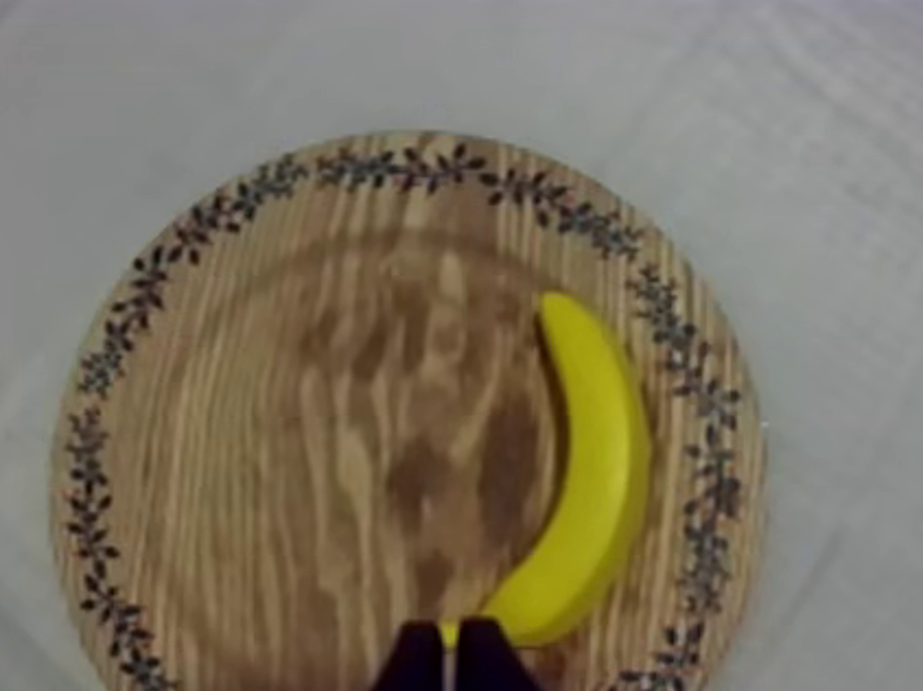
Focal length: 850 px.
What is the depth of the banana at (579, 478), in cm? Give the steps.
Actual size ~ 13.6 cm
Opposite edges: (547, 644), (609, 326)
Size in pixels = sqrt((609 - 547)**2 + (644 - 326)**2) = 324 px
Depth = focal length * actual size / size in pixels = 850 * 13.6 / 324 = 35.7 cm
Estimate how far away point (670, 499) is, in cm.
35.0
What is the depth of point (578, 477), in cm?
33.5
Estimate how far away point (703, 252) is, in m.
0.38
